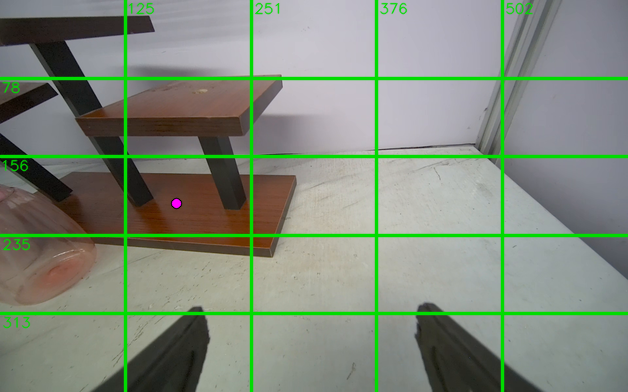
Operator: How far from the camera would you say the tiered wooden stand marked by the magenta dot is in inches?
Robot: 13.9 inches, roughly.
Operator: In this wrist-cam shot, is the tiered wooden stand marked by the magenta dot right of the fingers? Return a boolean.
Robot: False
